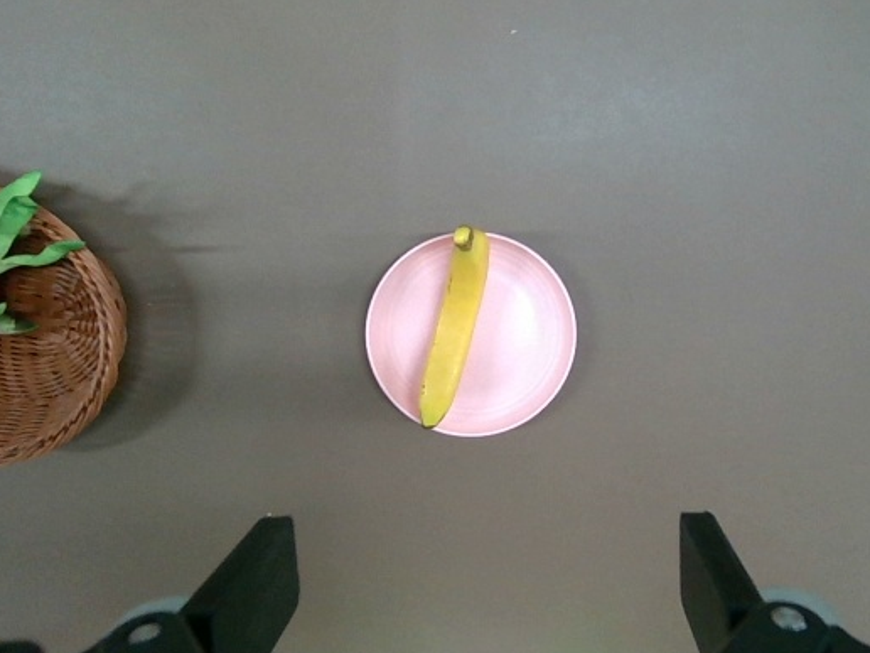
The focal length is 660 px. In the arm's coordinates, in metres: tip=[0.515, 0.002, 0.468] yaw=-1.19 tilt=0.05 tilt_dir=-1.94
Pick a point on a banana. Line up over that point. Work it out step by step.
Banana: pixel (469, 262)
Where the gripper would land: (497, 278)
Offset right in the image ≈ -0.025 m
Offset up in the image ≈ 0.020 m
Image right, in the arm's axes = (cos(yaw), sin(yaw)) = (cos(-1.19), sin(-1.19)) = (0.372, -0.928)
Image up, in the arm's axes = (-sin(yaw), cos(yaw)) = (0.928, 0.372)
Move = offset right × image right + offset up × image up = -0.025 × (0.372, -0.928) + 0.020 × (0.928, 0.372) = (0.009, 0.031) m
New position = tip + move = (0.515, 0.002) + (0.009, 0.031) = (0.524, 0.033) m
Length of the move = √(0.009² + 0.031²) = 0.032 m
Lined up before moving (within 0.02 m)? 0.032 ≥ 0.02, so no
